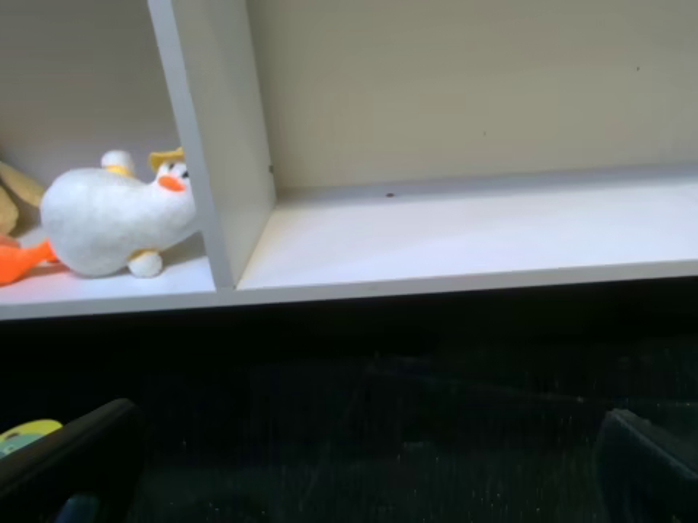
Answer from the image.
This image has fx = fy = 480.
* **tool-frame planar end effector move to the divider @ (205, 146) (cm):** 10 left and 0 up
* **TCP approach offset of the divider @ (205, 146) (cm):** 21
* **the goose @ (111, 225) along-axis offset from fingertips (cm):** 22
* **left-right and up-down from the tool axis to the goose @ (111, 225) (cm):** 18 left and 6 down
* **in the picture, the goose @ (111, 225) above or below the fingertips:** above
